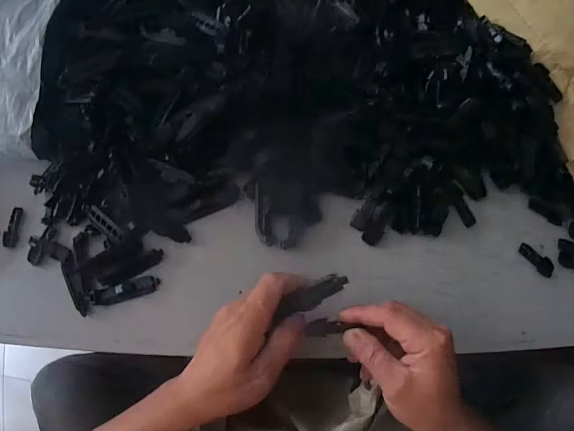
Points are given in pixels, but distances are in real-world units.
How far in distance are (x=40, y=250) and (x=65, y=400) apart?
0.572ft

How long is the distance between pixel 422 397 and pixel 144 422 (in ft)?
0.77

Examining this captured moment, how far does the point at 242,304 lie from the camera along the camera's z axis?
309mm

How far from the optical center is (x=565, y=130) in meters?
0.39

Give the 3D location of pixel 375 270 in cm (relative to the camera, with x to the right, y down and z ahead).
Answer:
(8.9, 5.4, 39.7)

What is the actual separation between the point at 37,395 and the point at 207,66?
1.383 ft

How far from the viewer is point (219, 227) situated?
16.22 inches

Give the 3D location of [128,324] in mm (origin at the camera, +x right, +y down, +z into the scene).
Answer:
(-167, 108, 386)

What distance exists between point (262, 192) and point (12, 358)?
37.56 inches

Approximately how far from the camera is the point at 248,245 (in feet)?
1.34

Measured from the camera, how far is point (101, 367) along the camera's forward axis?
448mm

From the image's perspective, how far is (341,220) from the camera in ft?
1.35

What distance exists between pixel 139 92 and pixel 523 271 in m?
0.47

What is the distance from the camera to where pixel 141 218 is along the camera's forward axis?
1.335ft

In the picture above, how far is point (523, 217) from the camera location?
418mm

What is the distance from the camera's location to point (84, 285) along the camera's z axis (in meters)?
0.38

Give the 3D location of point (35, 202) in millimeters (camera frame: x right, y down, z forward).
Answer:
(-302, -28, 420)
